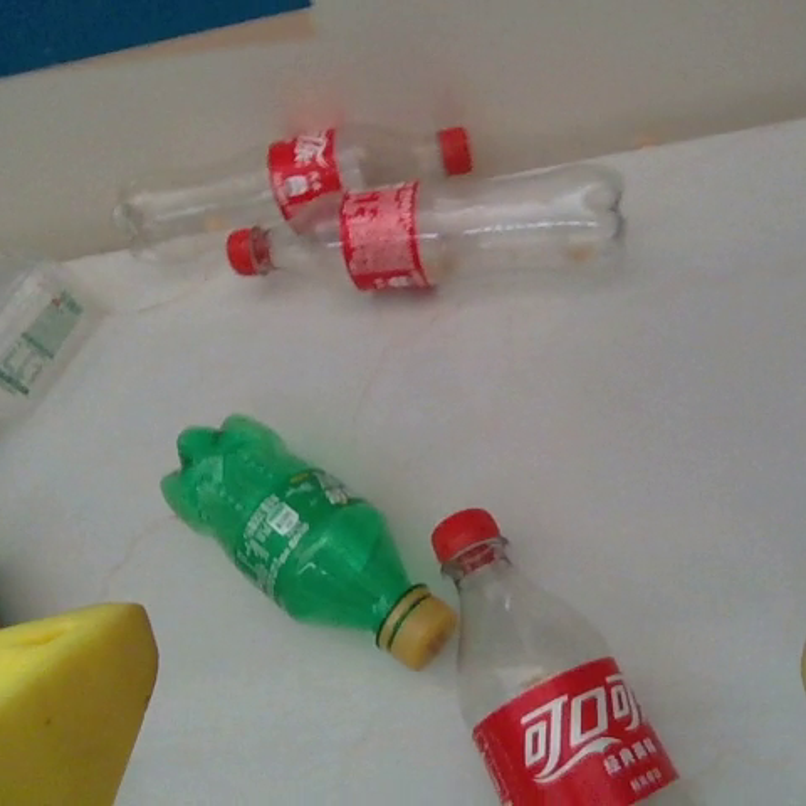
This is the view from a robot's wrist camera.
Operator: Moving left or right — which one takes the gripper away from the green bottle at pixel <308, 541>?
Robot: Right.
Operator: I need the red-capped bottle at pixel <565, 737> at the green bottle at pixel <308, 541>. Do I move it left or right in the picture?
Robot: Left.
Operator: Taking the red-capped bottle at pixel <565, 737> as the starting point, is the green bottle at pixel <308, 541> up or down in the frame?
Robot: Up.
